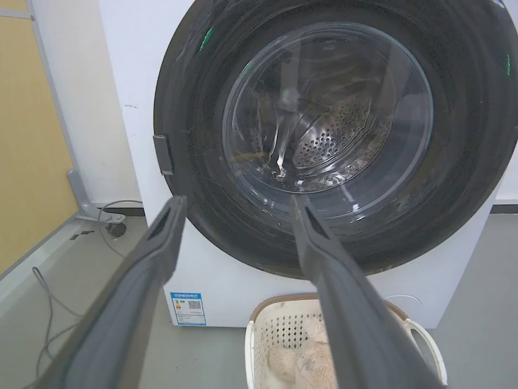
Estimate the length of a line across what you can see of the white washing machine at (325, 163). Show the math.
Actual span: about 55.1 cm
Edges: (134, 163), (506, 163)
Span in pixels = 506 - 134 = 372 px
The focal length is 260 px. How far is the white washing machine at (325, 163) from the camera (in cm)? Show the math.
Distance = focal length * actual span / span in pixels = 260 * 55.1 / 372 = 38.5 cm
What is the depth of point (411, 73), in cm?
36.1
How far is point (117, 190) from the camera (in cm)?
111.9
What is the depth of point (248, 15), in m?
0.314
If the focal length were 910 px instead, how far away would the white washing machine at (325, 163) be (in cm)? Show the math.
Distance = focal length * actual span / span in pixels = 910 * 55.1 / 372 = 134.8 cm
